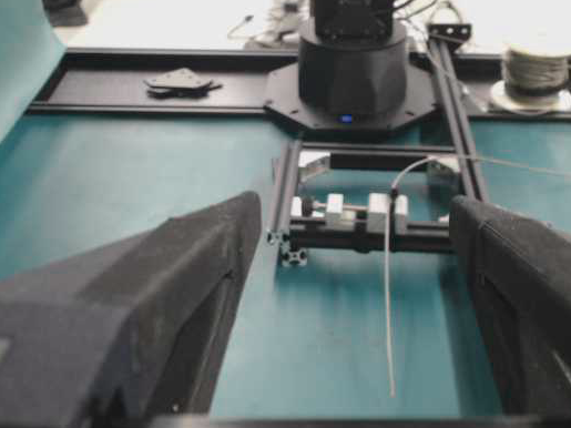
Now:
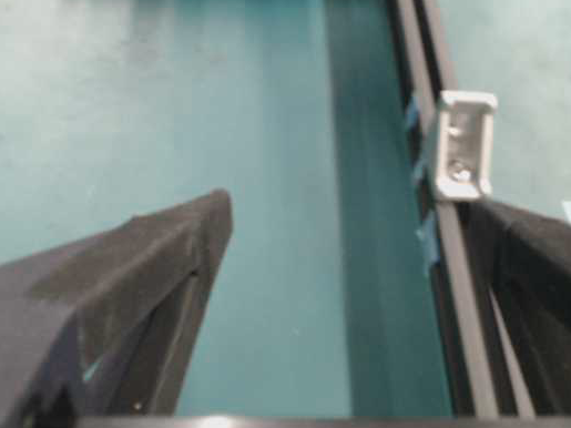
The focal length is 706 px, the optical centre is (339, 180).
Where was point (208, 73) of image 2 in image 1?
[371, 352]
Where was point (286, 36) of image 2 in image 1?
[419, 321]
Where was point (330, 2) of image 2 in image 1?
[447, 294]
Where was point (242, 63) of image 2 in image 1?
[392, 343]
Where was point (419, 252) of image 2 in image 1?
out of view
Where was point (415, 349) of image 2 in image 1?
out of view
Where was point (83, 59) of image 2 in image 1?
[294, 346]
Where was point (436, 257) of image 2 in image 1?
out of view
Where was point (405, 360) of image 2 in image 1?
out of view
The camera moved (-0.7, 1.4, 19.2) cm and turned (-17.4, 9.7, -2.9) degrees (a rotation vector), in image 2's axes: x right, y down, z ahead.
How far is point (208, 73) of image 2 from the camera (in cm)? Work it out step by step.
Same point in image 1: (371, 352)
Lens distortion: small
Corrected for the turn = (371, 352) rotated by (17.4, -9.7, 2.9) degrees = (248, 133)
Shift in y = 133 - 73 = 60 px
Pixels from centre = 133 - 180 = -47 px
Depth = (focal length × move down - pixels from centre × move ahead) / shift = (706 × 1.4 - (-47) × 19.2) / 60 = (988.4 - (-902.4)) / 60 = 1890.8 / 60 = 31.5 cm
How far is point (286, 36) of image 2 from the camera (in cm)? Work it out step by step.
Same point in image 1: (419, 321)
Lens distortion: small
Corrected for the turn = (419, 321) rotated by (17.4, -9.7, 2.9) degrees = (296, 105)
Shift in y = 105 - 36 = 69 px
Pixels from centre = 105 - 180 = -75 px
Depth = (focal length × move down - pixels from centre × move ahead) / shift = (706 × 1.4 - (-75) × 19.2) / 69 = (988.4 - (-1440)) / 69 = 2428.4 / 69 = 35.2 cm
